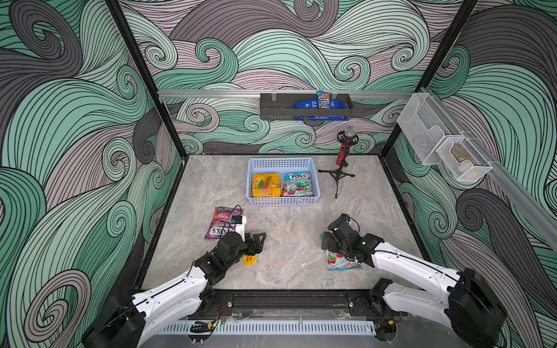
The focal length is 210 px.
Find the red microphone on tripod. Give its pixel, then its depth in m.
(349, 136), 0.961 m
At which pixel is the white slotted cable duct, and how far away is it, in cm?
(364, 328), 70.7 cm
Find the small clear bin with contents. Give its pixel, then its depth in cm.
(463, 162), 65.2 cm
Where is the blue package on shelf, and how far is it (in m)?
(305, 103), 0.950 m
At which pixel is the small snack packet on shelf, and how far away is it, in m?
(324, 97), 0.929 m
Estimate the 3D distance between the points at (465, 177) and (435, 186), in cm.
25.0
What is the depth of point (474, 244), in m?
0.719
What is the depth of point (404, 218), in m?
0.979
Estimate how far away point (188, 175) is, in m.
1.141
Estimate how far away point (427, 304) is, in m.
0.516
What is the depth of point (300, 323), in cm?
71.3
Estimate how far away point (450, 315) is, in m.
0.454
